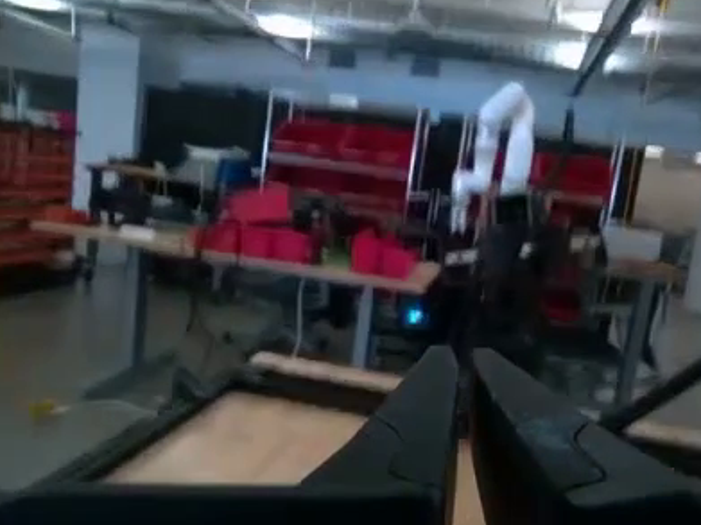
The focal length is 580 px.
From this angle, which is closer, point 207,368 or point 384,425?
point 384,425

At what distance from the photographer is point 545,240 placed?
621 millimetres

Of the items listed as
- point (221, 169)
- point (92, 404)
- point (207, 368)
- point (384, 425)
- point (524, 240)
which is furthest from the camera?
point (221, 169)

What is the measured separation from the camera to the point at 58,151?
14.609 ft

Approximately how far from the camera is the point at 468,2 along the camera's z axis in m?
4.15

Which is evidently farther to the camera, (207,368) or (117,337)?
(117,337)

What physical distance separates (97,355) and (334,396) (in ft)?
9.26

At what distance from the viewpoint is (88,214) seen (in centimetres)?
296.6

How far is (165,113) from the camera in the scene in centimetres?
471.4

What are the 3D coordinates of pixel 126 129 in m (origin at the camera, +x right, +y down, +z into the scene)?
(-1.692, -1.010, 4.683)

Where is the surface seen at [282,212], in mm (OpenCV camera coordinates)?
(-294, -221, 2640)

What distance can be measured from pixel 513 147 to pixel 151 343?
7.789ft

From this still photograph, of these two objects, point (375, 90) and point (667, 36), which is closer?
point (667, 36)

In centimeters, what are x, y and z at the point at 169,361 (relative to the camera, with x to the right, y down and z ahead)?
(-97.1, 53.8, 326.7)

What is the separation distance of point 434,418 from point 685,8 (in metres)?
4.54

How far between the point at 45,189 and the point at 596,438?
4833mm

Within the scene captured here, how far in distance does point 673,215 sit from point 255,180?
10.570 feet

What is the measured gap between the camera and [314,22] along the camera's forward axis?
4462mm

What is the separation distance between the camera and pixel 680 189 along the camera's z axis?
4.18 m

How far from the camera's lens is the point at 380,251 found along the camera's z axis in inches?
98.23

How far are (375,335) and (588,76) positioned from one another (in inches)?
112.72

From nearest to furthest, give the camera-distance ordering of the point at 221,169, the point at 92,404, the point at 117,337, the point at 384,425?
the point at 384,425, the point at 92,404, the point at 117,337, the point at 221,169

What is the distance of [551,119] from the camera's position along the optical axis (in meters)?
4.42
